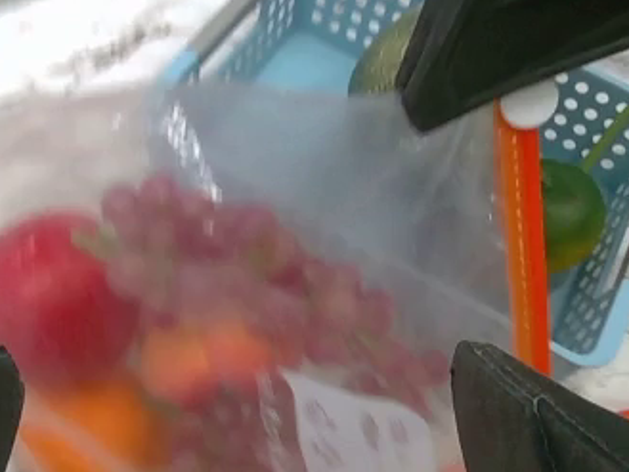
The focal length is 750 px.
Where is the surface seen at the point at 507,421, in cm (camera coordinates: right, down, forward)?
(3.0, 2.9, 11.9)

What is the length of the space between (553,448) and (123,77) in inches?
19.63

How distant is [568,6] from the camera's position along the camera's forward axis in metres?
0.195

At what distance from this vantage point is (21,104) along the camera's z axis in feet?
1.704

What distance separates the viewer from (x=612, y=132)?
52.5cm

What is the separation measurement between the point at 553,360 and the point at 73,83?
0.373m

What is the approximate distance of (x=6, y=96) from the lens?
0.521m

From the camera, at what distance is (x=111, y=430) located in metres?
0.303

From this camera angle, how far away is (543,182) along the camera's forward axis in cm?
47.7

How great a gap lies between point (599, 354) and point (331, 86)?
281 mm

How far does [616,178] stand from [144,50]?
1.165ft

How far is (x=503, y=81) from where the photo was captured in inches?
7.95

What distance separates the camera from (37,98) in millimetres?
524

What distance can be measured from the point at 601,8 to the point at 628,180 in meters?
0.357

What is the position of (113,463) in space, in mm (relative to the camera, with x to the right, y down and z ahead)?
(-85, 96, 309)

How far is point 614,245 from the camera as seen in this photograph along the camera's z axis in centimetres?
47.1

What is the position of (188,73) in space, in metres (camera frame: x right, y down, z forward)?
(-0.076, -0.097, 0.449)
